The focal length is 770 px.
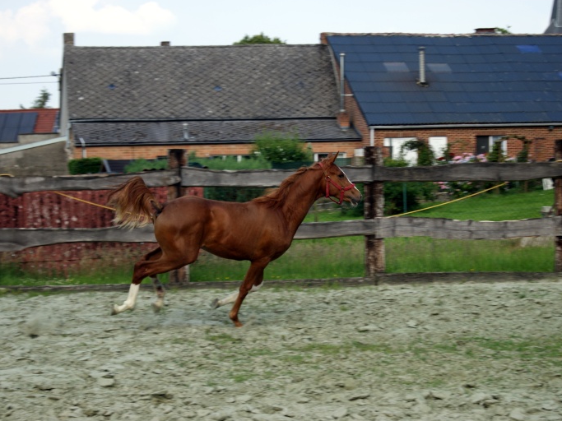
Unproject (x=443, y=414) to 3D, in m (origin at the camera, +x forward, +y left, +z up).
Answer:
(5.23, -1.10, -1.38)

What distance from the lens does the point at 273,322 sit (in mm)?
8023

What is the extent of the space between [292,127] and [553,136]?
10901 mm

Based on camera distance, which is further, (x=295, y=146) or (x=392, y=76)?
(x=392, y=76)

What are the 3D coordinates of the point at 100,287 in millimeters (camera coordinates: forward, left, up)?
(9855, 2290, -978)

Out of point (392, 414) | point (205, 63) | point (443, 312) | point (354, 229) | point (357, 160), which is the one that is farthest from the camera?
point (205, 63)

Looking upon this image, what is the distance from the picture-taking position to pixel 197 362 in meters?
6.42

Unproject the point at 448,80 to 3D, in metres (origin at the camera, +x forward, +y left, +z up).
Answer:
(33.38, -7.25, 5.60)

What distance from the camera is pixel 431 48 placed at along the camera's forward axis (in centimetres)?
3523

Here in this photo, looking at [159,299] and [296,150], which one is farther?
[296,150]

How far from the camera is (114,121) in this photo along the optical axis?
32.8 metres

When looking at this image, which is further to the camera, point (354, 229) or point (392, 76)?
point (392, 76)

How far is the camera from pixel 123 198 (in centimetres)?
801

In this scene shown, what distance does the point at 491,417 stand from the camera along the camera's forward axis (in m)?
5.17

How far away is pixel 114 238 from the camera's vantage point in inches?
386

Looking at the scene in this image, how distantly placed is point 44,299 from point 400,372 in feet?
16.0

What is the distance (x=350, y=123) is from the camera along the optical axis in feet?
111

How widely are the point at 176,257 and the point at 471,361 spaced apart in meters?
3.12

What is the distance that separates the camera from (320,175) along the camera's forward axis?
8497 millimetres

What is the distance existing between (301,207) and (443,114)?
968 inches

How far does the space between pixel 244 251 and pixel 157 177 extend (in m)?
2.32

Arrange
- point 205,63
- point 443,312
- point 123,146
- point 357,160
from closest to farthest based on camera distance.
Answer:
point 443,312, point 357,160, point 123,146, point 205,63

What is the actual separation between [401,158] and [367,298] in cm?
1612
